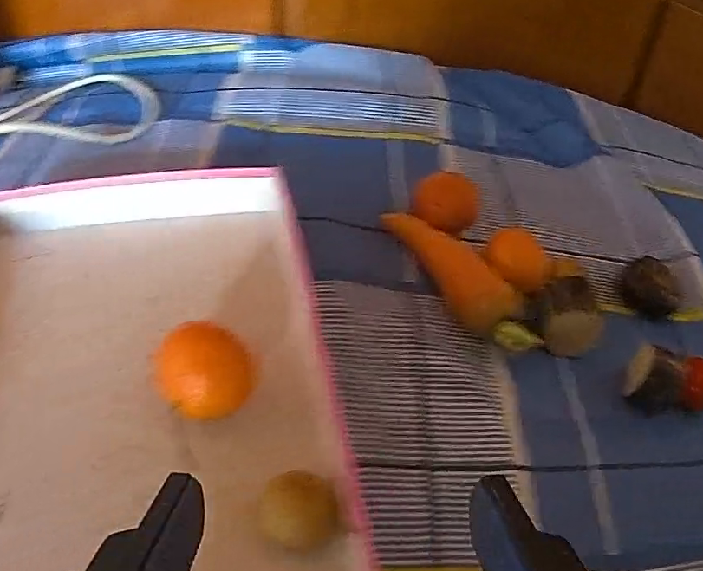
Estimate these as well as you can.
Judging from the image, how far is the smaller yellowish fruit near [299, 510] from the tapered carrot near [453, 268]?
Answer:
0.156 meters
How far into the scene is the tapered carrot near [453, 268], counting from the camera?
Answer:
0.277 meters
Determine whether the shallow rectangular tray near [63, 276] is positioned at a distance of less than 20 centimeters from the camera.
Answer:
nope
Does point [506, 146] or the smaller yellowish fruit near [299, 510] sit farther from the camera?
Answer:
point [506, 146]
